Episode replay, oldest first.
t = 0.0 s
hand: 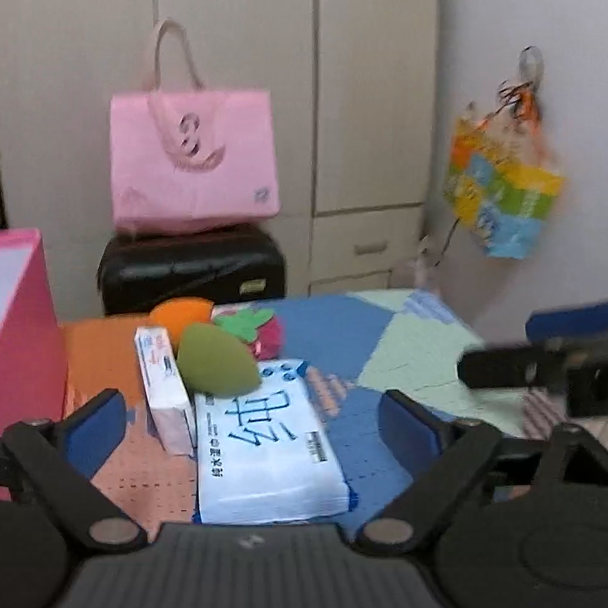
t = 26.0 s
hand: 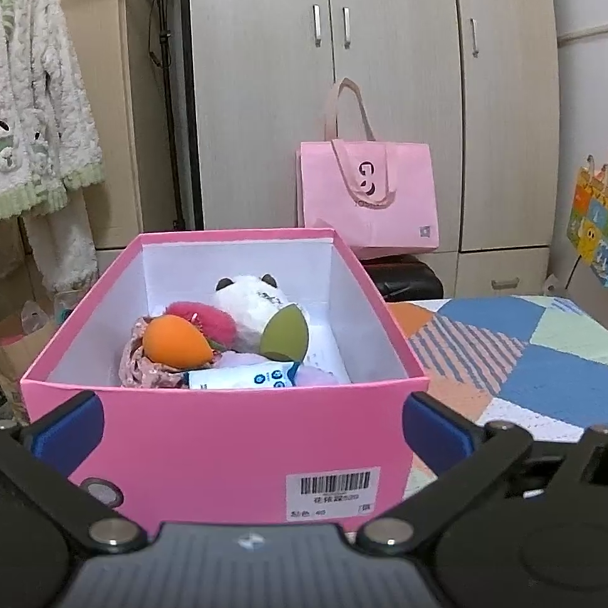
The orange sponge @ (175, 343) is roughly 4 cm across.
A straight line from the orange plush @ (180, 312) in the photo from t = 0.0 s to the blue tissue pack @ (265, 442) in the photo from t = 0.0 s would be 13 cm long.
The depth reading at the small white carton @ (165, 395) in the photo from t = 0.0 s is 25 cm.
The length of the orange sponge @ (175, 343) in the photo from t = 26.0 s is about 6 cm.
